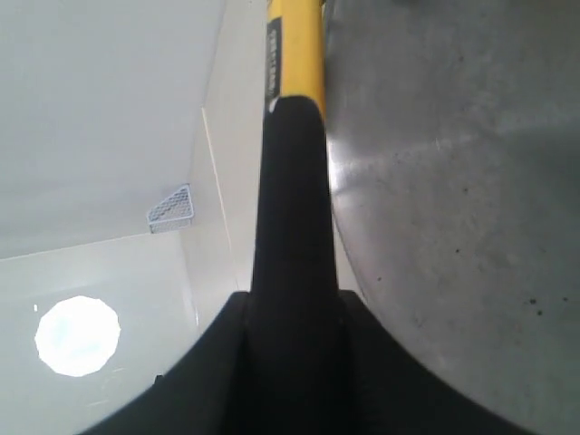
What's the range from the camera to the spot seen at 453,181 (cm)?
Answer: 16.9 cm.
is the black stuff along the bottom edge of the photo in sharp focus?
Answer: no, it's blurry and very dark down there.
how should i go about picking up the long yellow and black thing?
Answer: grip it firmly around its sides and lift it slowly so it doesn't slip.
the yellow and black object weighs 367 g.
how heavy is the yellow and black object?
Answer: it weighs 367 g.
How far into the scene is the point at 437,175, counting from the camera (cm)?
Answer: 17.7 cm.
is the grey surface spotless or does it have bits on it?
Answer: it's not spotless, there are small dark specks scattered on it.
